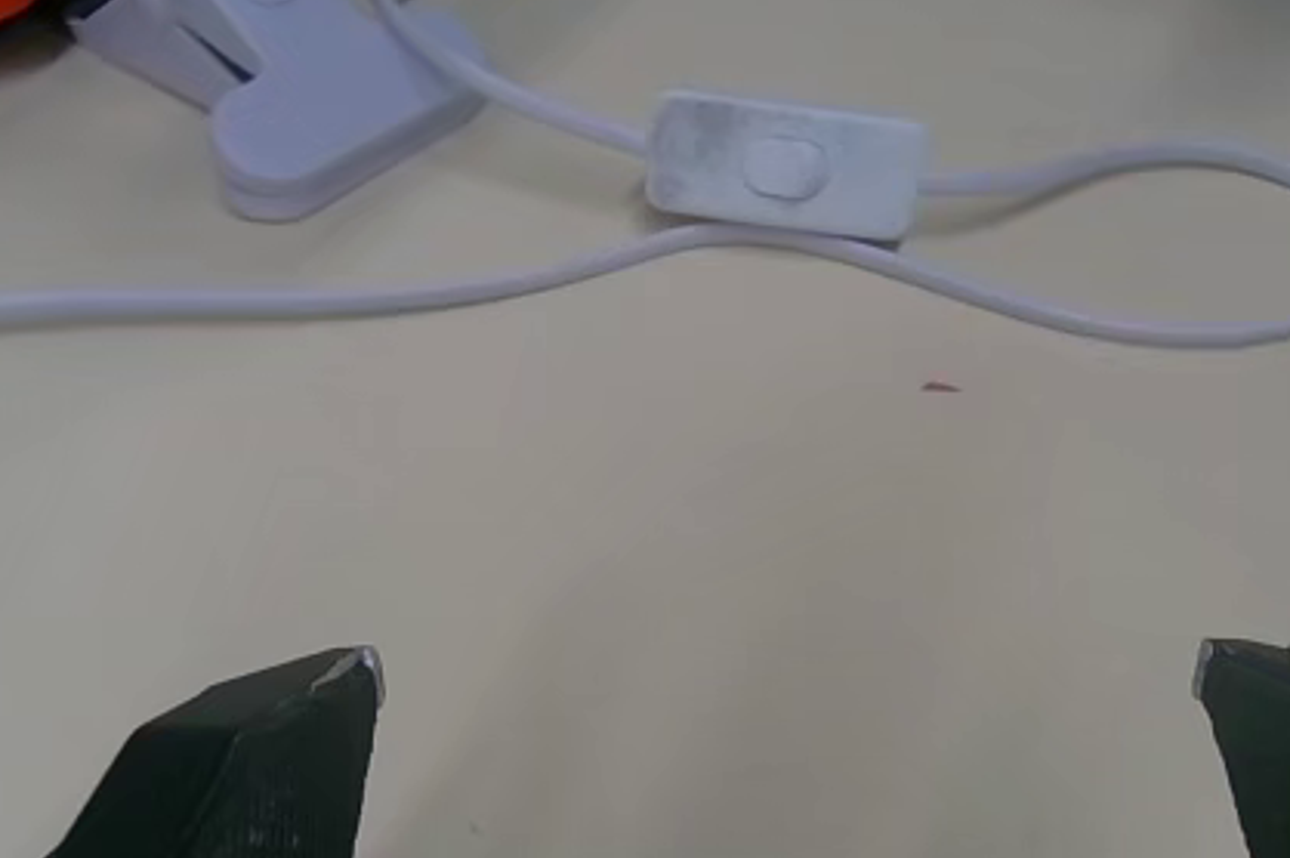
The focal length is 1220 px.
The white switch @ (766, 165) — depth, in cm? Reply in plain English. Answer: The white switch @ (766, 165) appears at a camera distance of 24.7 centimetres.
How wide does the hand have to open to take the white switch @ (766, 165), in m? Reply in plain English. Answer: The white switch @ (766, 165) measures 0.024 metres across.
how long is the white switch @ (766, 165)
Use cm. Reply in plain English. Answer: The true length of the white switch @ (766, 165), not its pixel size, is 5.5 centimetres.
